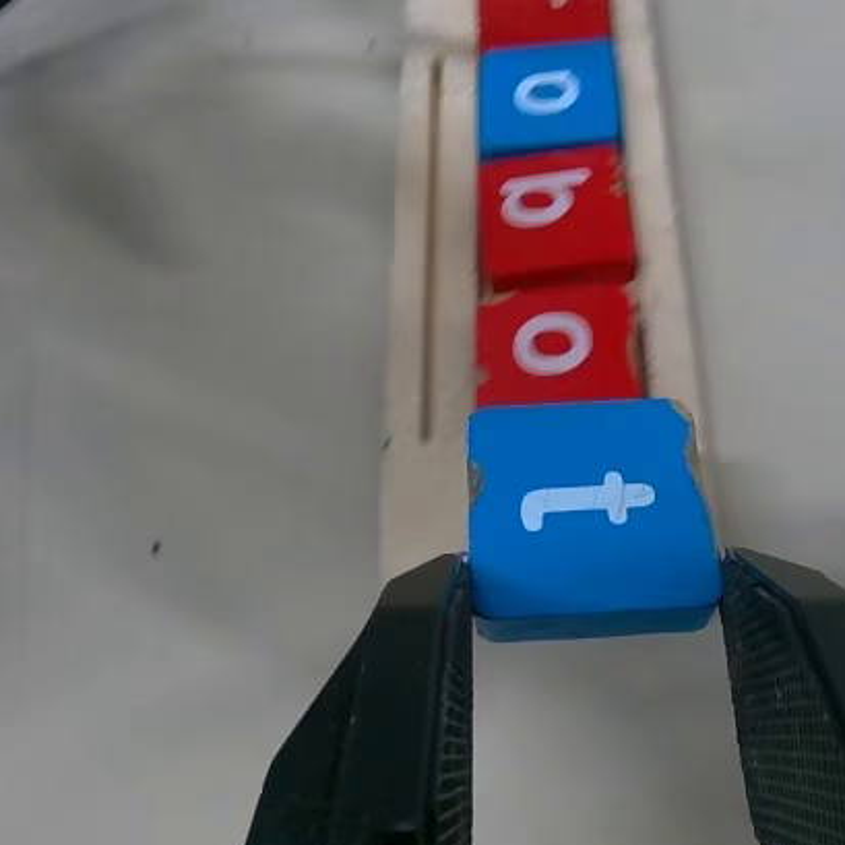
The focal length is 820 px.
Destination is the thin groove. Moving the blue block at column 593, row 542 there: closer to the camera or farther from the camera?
farther

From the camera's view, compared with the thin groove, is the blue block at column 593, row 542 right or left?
right

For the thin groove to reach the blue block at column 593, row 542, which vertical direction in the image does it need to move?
down

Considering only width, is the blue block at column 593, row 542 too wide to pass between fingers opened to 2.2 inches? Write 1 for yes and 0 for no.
0

